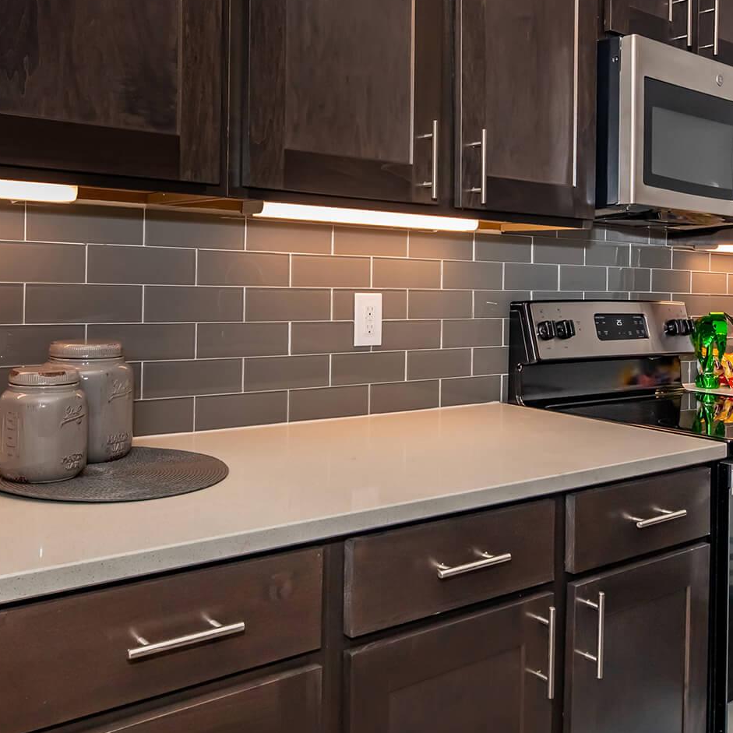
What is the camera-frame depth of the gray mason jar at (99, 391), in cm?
150.7
